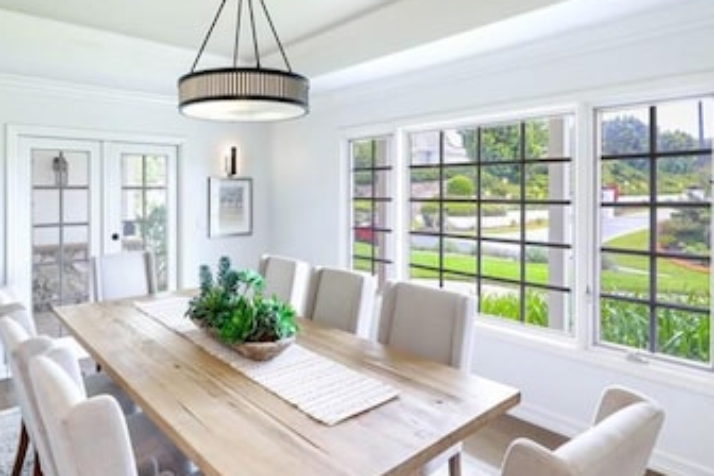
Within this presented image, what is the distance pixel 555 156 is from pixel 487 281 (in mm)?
990

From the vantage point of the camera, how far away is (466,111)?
12.1 ft

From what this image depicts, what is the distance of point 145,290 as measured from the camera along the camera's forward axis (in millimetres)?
3645

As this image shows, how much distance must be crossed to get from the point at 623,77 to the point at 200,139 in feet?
11.3

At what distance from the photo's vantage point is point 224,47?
405 cm

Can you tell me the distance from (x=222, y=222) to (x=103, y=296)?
1.73 m

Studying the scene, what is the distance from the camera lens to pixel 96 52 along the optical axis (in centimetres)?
342

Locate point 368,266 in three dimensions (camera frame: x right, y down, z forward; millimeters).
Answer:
(49, 222, 4653)

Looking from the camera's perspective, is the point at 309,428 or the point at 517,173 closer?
the point at 309,428

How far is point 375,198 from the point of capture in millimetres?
4518

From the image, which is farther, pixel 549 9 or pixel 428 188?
pixel 428 188

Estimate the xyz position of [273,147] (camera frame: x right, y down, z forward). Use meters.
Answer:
(-0.94, -0.99, 5.29)

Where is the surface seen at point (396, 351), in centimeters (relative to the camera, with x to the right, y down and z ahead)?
(14, 47, 232)

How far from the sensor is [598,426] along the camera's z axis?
119 cm

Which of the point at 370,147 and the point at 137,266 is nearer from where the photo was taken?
the point at 137,266

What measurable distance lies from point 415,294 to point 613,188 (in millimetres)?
1465

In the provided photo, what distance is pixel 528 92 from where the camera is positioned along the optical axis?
3.37 metres

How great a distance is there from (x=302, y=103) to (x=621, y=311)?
2.22 metres

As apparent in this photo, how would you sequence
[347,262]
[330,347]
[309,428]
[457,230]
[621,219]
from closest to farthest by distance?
[309,428]
[330,347]
[621,219]
[457,230]
[347,262]

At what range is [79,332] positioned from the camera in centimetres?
237

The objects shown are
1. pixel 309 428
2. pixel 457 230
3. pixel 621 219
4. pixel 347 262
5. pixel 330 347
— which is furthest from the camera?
pixel 347 262

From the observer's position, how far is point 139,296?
10.9 ft

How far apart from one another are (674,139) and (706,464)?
1.63 m
